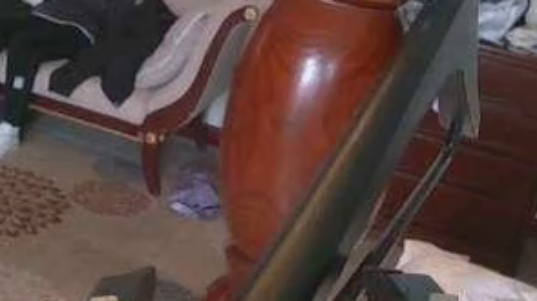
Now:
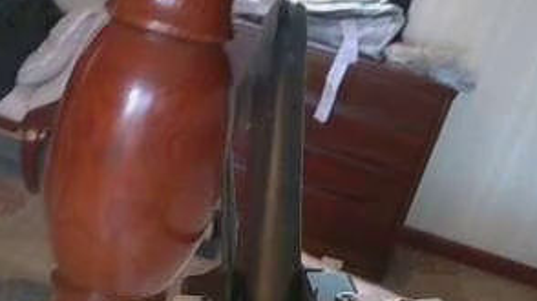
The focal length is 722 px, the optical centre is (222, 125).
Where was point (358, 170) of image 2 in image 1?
[484, 162]
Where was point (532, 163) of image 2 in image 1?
out of view
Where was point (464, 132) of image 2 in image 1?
out of view
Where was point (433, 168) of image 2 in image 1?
out of view
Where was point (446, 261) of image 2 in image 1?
out of view
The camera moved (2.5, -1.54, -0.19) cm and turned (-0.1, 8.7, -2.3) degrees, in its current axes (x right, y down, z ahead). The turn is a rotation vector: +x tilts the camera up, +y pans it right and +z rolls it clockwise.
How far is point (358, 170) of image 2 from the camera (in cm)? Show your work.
Same point in image 1: (484, 162)
Lens distortion: small
Without the rotation = (484, 162) rotated by (0.1, -8.7, 2.3) degrees = (364, 167)
Parallax in x = 364 − 358 = 6 px, too small to triangulate
Estimated depth ≈ 299.7 cm
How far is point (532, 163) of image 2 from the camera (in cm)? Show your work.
Same point in image 1: out of view, so can't triangulate
Estimated depth ≈ 337.5 cm
